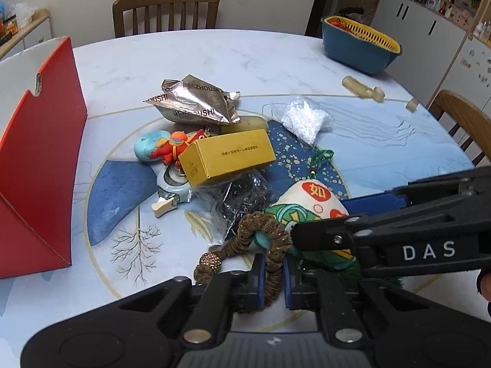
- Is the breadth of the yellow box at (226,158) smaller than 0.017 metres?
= No.
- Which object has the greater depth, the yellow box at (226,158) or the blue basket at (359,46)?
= blue basket
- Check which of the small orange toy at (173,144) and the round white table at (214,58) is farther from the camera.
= round white table
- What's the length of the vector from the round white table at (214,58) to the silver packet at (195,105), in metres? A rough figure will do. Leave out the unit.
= 0.21
